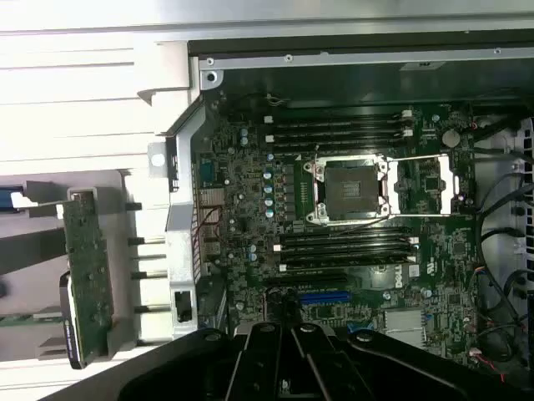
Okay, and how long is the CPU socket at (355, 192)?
Tip to tip, the CPU socket at (355, 192) measures about 14.0 cm.
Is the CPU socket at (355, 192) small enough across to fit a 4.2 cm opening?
no
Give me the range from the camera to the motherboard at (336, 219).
The camera is separated from the motherboard at (336, 219) by 36.0 cm.
